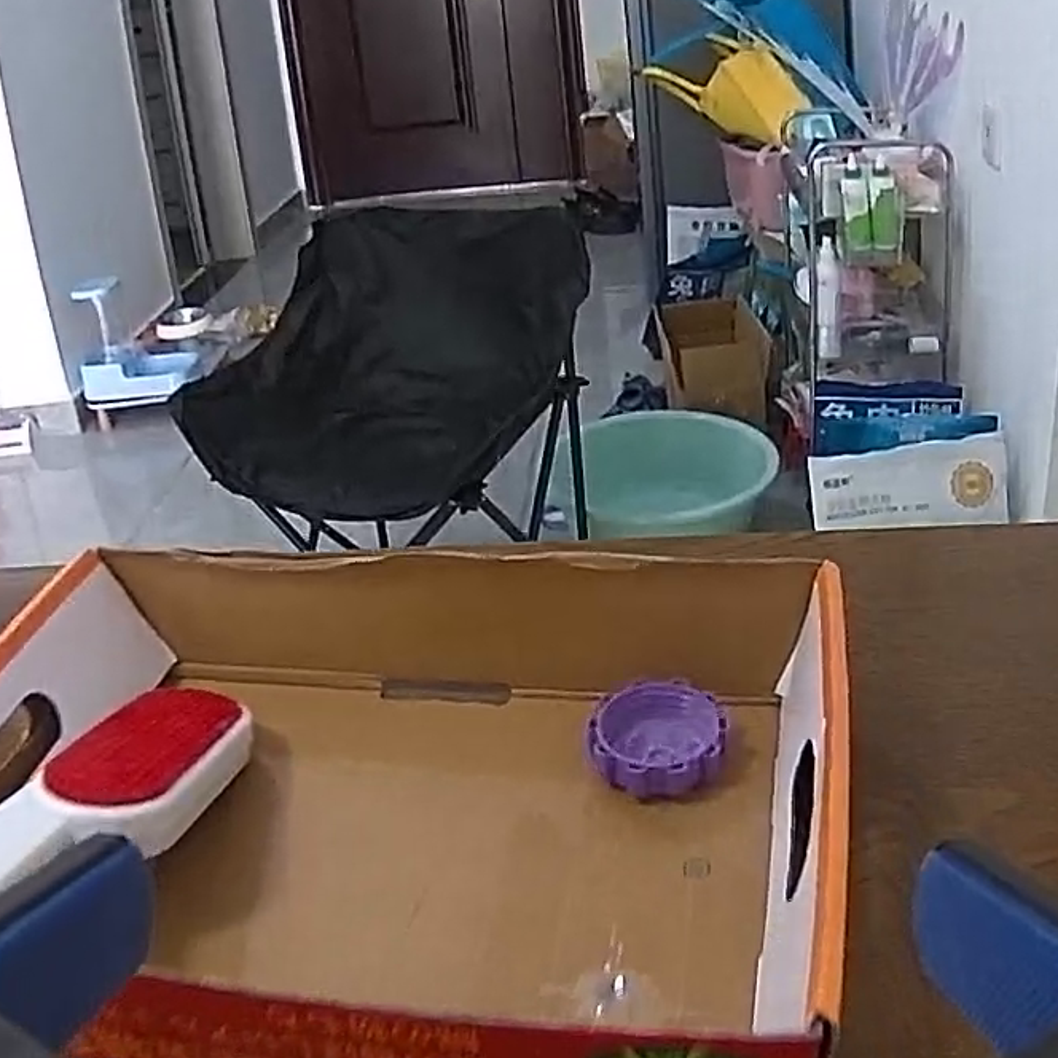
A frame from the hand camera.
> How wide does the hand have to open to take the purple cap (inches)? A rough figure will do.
2in.
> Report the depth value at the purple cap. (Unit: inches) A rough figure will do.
18in.
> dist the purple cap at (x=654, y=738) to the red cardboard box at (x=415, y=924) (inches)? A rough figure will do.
5in.
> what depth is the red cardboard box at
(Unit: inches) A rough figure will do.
16in.
